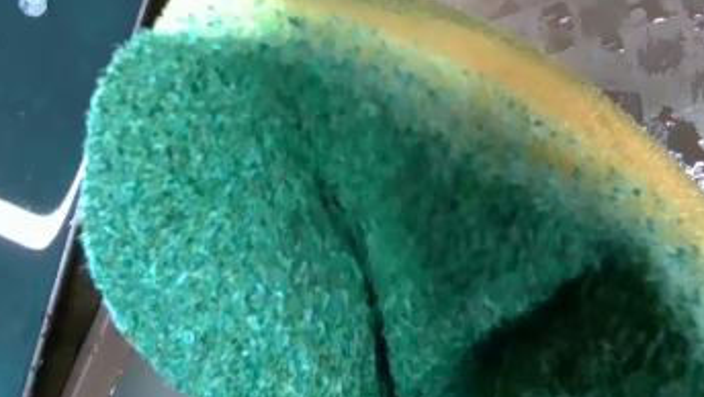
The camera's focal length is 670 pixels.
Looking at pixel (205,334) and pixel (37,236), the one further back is pixel (37,236).
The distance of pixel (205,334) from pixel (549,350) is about 3.7 cm.
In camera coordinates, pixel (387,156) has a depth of 6.6 cm.
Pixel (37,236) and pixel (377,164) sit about 14.0 cm from each other.
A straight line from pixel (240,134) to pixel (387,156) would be 1.5 cm long.
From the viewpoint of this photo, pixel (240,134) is 6.7 cm away.
